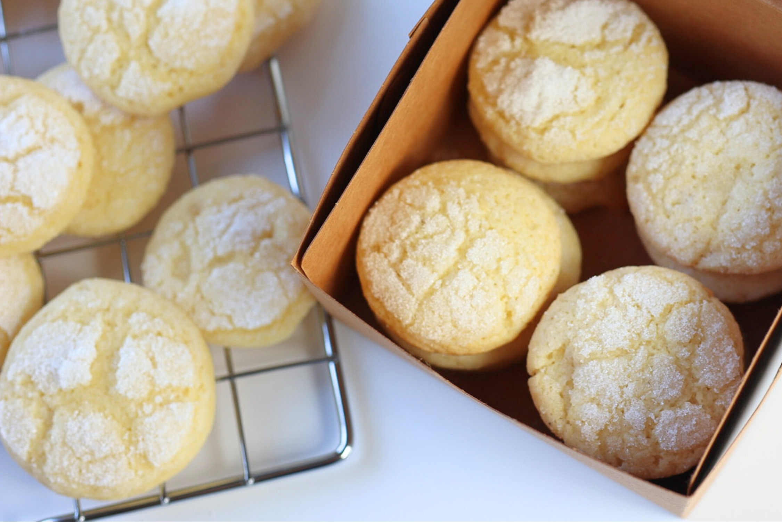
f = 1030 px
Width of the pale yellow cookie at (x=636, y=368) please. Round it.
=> around 5 centimetres
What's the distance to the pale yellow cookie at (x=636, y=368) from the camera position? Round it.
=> around 26 centimetres
